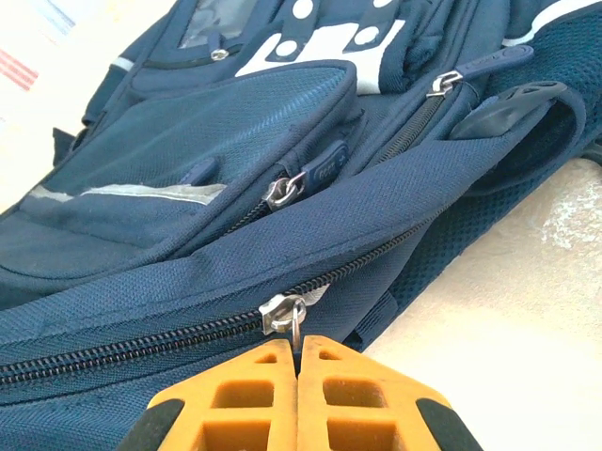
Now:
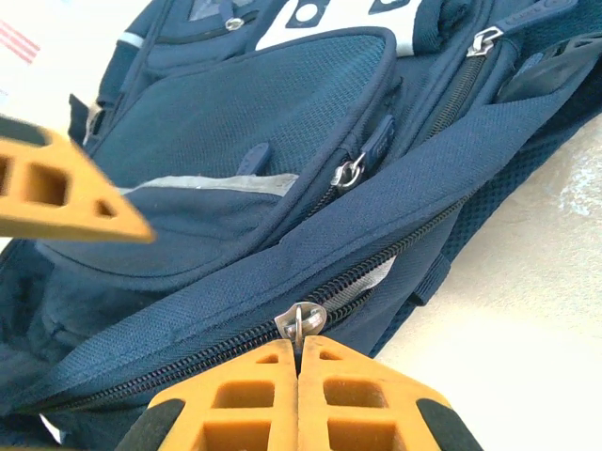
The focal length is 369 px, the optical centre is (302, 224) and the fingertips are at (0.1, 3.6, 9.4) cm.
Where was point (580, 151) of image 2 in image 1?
[561, 185]
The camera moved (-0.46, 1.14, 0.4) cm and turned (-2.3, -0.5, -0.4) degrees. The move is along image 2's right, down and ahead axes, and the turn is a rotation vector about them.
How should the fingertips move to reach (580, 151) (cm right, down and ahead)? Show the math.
In image 1: (561, 185)
Lens distortion: small
Corrected for the turn = (561, 185) rotated by (2.3, 0.5, 0.4) degrees = (567, 172)
Parallax in y = 172 - 151 = 21 px
Pixels from centre = 172 - 224 = -52 px
Depth = (focal length · move down - pixels from centre · move ahead) / parallax = (369 · 1.14 - (-52) · 0.4) / 21 = (420.66 - (-20.8)) / 21 = 441.46 / 21 = 21.0 cm
Right of the camera ≈ 16.1 cm
Down from the camera ≈ -4.2 cm
From the fingertips = (right, down, depth) - fingertips = (16.1, -4.2, 21.0) - (0.1, 3.6, 9.4) = (16.0, -7.8, 11.6) cm
Between the fingers? no
